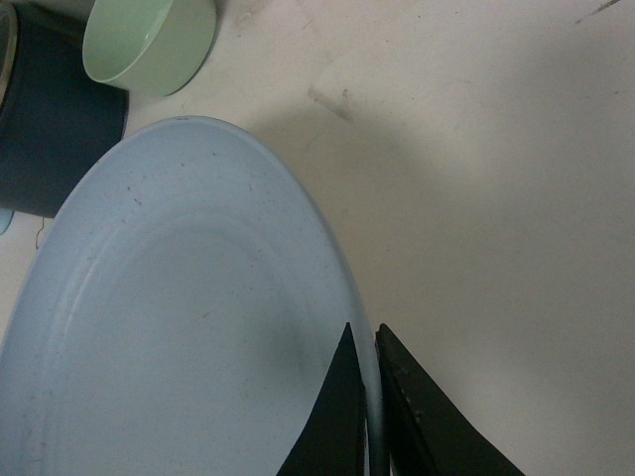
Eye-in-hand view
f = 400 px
The depth of the spot at pixel (220, 354) is 15 centimetres.
Looking at the spot at pixel (57, 67) and the spot at pixel (565, 168), the camera sits closer to the spot at pixel (565, 168).
The camera is separated from the spot at pixel (84, 125) by 32 centimetres.
The spot at pixel (274, 276) has a depth from the camera of 14 centimetres.
The spot at pixel (57, 67) lies at a distance from the spot at pixel (124, 373) of about 26 centimetres.
